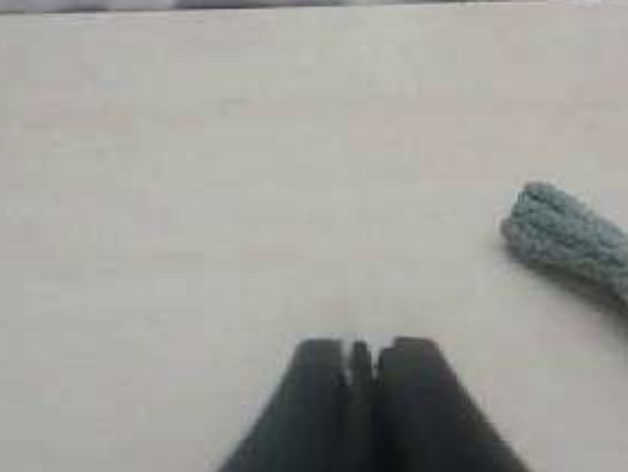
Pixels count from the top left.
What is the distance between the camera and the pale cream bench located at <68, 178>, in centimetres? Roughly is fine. Its depth is about 52 cm.
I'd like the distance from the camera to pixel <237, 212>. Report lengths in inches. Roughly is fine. The depth is 20 in.
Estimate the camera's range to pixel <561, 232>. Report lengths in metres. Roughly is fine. About 0.45 m.
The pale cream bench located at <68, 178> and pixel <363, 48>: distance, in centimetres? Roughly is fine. Approximately 20 cm.
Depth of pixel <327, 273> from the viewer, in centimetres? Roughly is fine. I'd say 46 cm.
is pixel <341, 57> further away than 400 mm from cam Yes.
